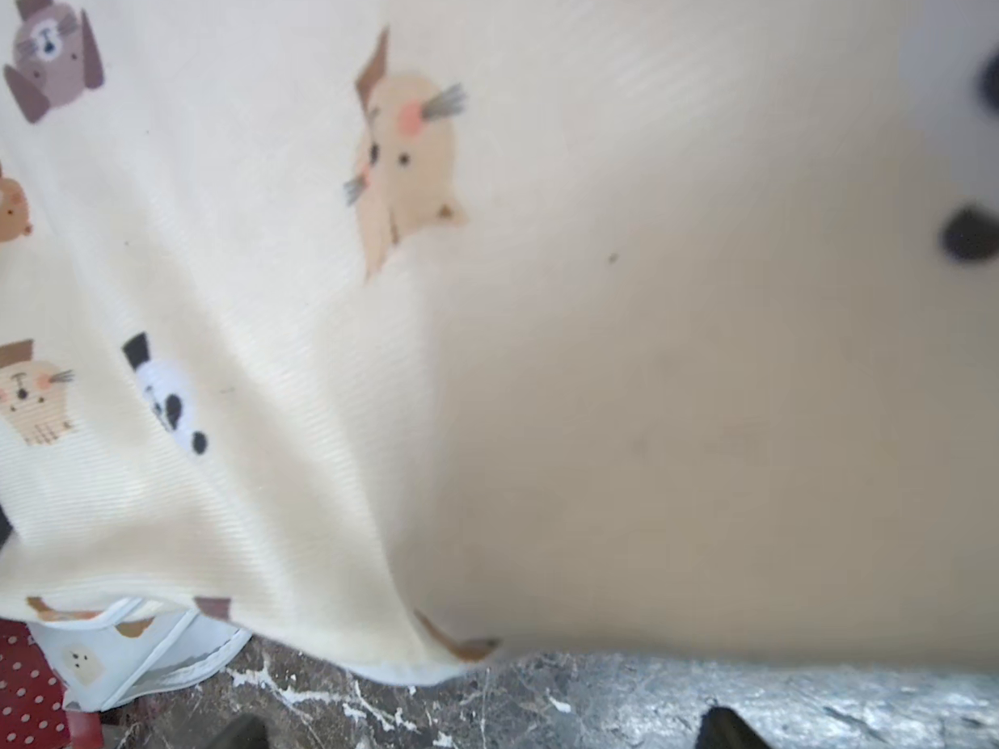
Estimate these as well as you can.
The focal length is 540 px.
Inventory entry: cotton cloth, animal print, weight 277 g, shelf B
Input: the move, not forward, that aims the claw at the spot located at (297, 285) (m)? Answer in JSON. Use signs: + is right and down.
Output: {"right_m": -0.043, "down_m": -0.060}
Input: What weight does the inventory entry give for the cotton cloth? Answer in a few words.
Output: 277 g
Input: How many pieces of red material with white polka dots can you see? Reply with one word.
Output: One
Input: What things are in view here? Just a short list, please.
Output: Animal-print cloth, polka-dot material, scuffed grey surface, dark blurry tips
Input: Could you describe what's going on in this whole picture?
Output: A pale cloth printed with cartoon animal faces fills most of the view, very close to the camera. Below it is a worn, dark grey surface with white scuffs and flakes, and a bit of red polka-dot material shows in the lower left corner. Two blurry dark shapes poke in at the bottom edge.
